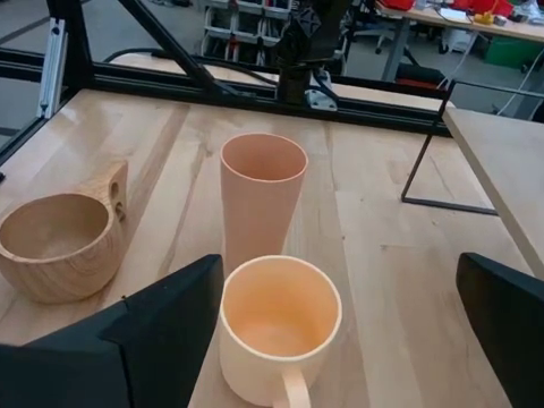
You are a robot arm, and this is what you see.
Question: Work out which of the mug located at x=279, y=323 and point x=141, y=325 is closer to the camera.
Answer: point x=141, y=325

